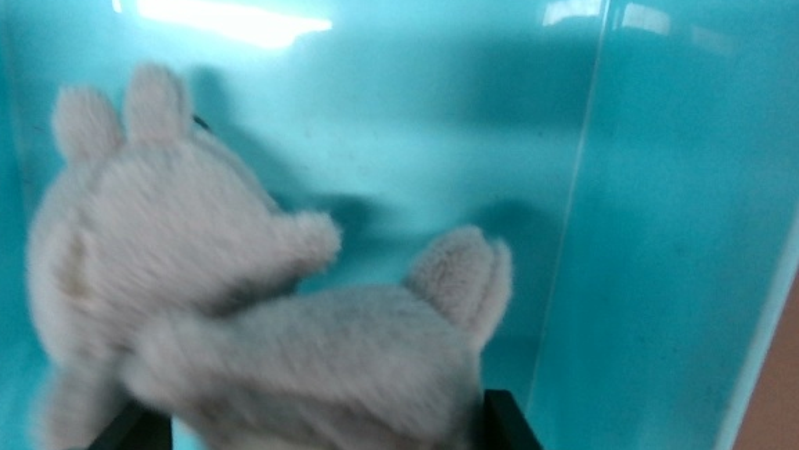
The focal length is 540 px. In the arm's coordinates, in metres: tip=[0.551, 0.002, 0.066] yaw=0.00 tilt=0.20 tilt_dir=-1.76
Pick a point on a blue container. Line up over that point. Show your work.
Blue container: at (547, 63)
Spot straight below the gripper: (326, 420)
Error right in the picture ~ 0.078 m
Error up in the picture ~ 0.103 m
Picture right, in the arm's axes = (cos(yaw), sin(yaw)) = (cos(0.00), sin(0.00)) = (1.000, 0.000)
Picture up, in the arm's axes = (-sin(yaw), cos(yaw)) = (0.000, 1.000)
Move = error right * picture right + error up * picture up = 0.078 * (1.000, 0.000) + 0.103 * (0.000, 1.000) = (0.078, 0.103) m
Target = tip + move = (0.551, 0.002) + (0.078, 0.103) = (0.629, 0.105) m
Length of the move = sqrt(0.078**2 + 0.103**2) = 0.129 m
Lined up to begin with (within 0.02 m)? 0.129 >= 0.02, so no
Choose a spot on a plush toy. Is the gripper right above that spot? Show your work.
Plush toy: at (154, 222)
Spot straight below the gripper: (326, 420)
Error right in the picture ~ -0.044 m
Error up in the picture ~ 0.065 m
Picture right, in the arm's axes = (cos(yaw), sin(yaw)) = (cos(0.00), sin(0.00)) = (1.000, 0.000)
Picture up, in the arm's axes = (-sin(yaw), cos(yaw)) = (0.000, 1.000)
Move = error right * picture right + error up * picture up = -0.044 * (1.000, 0.000) + 0.065 * (0.000, 1.000) = (-0.044, 0.065) m
Target = tip + move = (0.551, 0.002) + (-0.044, 0.065) = (0.507, 0.067) m
Length of the move = sqrt((-0.044)**2 + 0.065**2) = 0.078 m
Lined up (within 0.02 m)? 0.078 >= 0.02, so no
